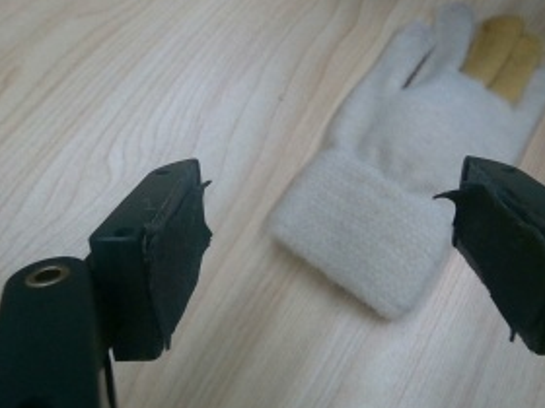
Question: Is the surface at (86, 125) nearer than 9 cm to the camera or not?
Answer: no

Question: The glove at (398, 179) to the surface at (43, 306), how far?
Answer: 15.7 cm

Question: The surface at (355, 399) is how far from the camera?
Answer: 17.4 cm

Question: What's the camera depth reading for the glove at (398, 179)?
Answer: 19.1 cm

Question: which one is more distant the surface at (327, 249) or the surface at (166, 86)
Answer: the surface at (166, 86)

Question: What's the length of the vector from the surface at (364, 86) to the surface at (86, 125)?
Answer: 14.4 cm

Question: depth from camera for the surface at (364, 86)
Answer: 22.3 cm

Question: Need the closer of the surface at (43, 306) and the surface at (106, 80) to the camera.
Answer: the surface at (43, 306)

